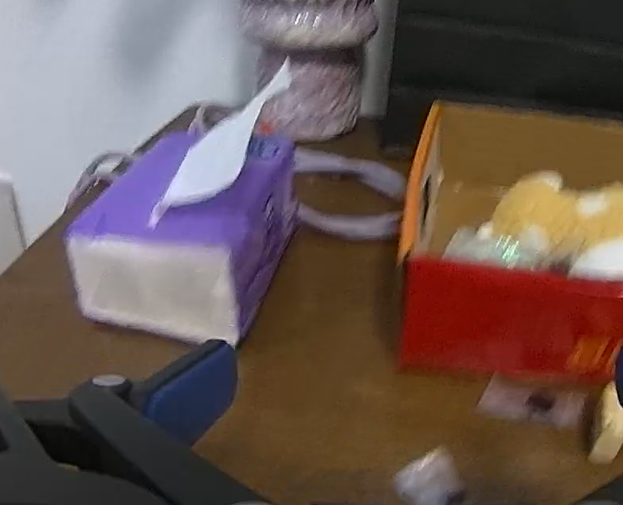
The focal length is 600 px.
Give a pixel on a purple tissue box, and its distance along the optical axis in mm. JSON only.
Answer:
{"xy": [186, 238], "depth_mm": 292}

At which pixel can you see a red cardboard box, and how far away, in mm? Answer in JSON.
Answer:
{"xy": [592, 325], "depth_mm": 258}

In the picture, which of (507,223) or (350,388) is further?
(507,223)

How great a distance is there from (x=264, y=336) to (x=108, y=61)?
1.714 ft

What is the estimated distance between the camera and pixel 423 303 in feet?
0.901

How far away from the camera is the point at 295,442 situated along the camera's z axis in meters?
0.268

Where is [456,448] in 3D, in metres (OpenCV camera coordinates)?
(0.064, 0.092, 0.260)

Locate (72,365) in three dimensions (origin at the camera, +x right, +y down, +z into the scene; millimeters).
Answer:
(-135, 63, 309)

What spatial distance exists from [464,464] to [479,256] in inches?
4.36

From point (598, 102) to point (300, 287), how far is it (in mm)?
320

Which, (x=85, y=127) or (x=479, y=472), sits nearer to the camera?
(x=479, y=472)

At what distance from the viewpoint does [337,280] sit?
37.3 centimetres

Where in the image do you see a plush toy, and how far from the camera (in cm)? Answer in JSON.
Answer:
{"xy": [585, 211], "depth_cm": 31.7}

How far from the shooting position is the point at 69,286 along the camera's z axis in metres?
0.369

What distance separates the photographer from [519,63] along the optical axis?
476 millimetres

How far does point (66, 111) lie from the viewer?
754 mm

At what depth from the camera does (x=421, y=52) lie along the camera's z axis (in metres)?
0.489

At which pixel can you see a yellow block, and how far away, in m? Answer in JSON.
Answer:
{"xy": [607, 433], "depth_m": 0.234}

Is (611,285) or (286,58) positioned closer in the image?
(611,285)

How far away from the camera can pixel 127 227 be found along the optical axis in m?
0.303

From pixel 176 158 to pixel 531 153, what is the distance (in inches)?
10.85
